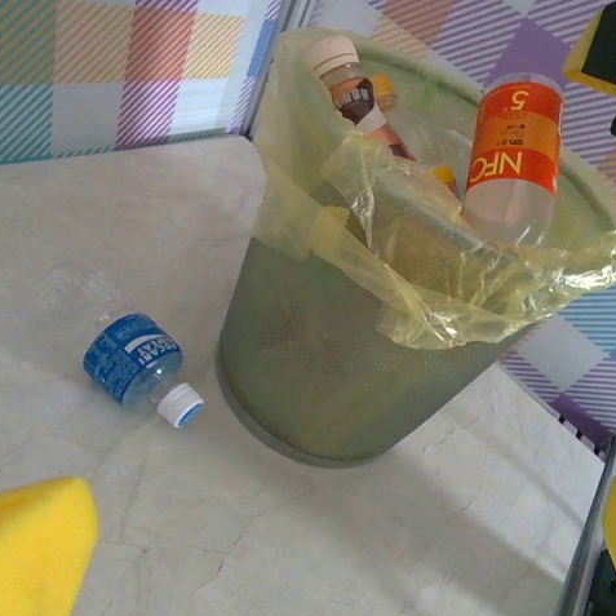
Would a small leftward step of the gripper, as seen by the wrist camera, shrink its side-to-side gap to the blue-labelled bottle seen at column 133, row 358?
yes
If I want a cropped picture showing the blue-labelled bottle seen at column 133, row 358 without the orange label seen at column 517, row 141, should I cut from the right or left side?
right
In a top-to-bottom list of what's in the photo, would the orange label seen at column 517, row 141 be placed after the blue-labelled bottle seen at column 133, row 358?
no
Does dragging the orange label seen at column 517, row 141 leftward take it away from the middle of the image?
no
